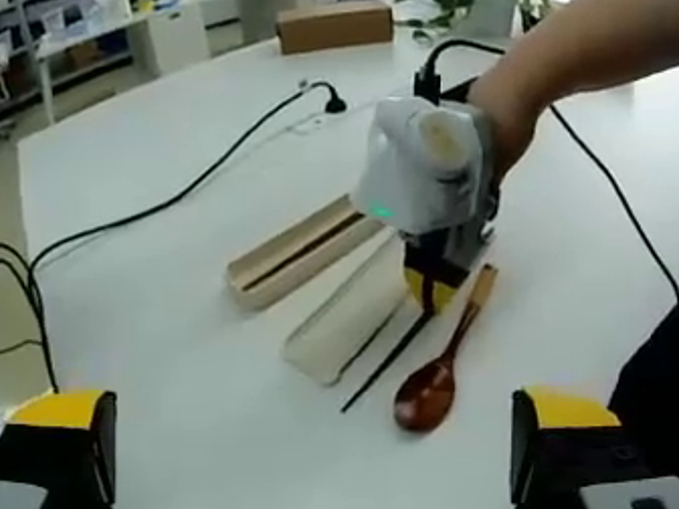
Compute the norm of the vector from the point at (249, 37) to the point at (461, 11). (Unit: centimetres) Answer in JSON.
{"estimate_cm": 277.1}
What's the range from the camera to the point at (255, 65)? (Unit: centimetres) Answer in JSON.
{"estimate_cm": 95.4}
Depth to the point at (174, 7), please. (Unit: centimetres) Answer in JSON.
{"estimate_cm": 242.7}
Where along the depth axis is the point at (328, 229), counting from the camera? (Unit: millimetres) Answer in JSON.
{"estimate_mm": 443}
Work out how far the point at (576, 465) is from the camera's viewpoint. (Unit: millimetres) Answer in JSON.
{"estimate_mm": 74}
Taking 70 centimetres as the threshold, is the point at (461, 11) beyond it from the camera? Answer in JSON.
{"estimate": true}
